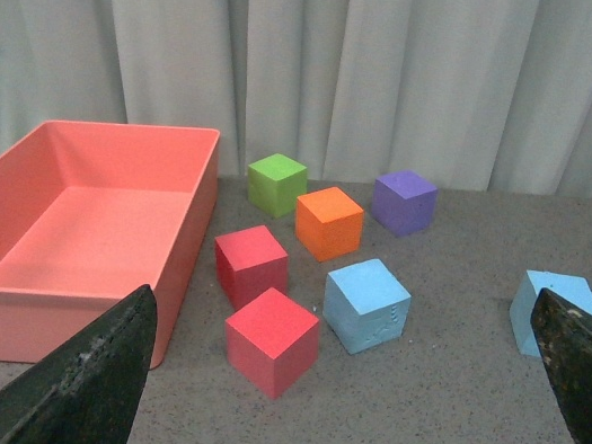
How far do I shift left or right to line up with the dented block located at column 273, row 335? (Unit: inches) Digits only. Use signs: + is right. -> -1.2
I need the approach-axis distance from the fingertips to the dented block located at column 273, row 335. (Unit: inches) Digits only. -> 7.8
Determine, in the wrist camera frame, whether the TCP must shift up or down to point straight at the dented block located at column 273, row 335. -> down
